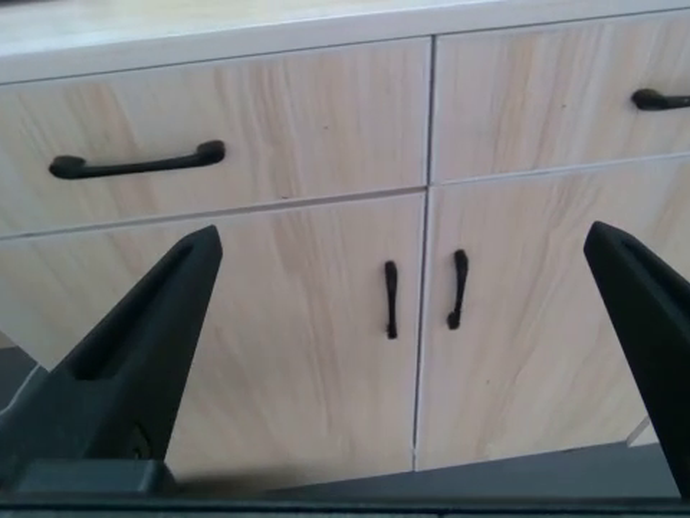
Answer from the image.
Query: Which is closer to the camera if you compare the spot at 262,42 and the spot at 151,253?
Result: the spot at 262,42
Query: Is it the case that the spot at 492,331 is closer to the camera than the spot at 190,182?
Result: no
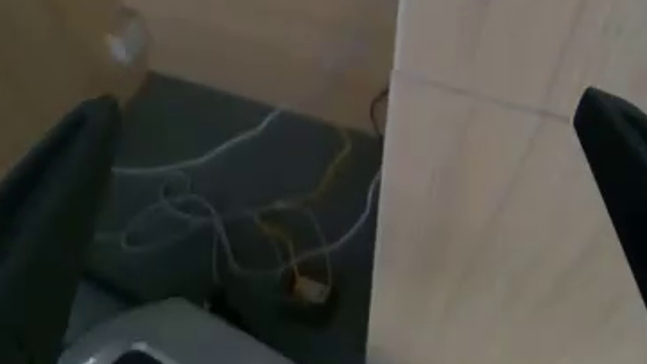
Query: Is it the case that the spot at 176,212 is closer to the camera than the spot at 339,17?
Result: no
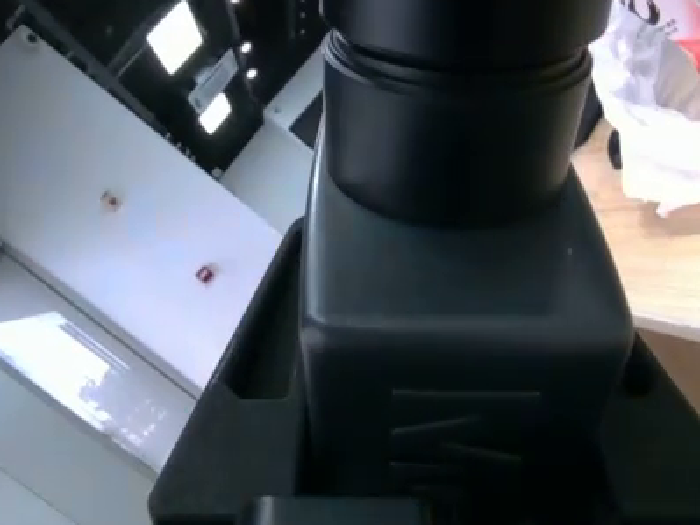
Query: Is it the case that the spot at 42,122 is closer to the camera than the spot at 688,153?
Result: no
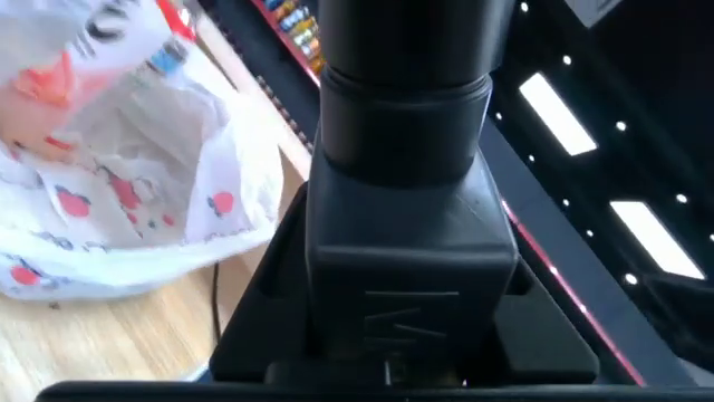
Query: Is it the case that the spot at 32,77 is closer to the camera than the spot at 114,284?
Result: no
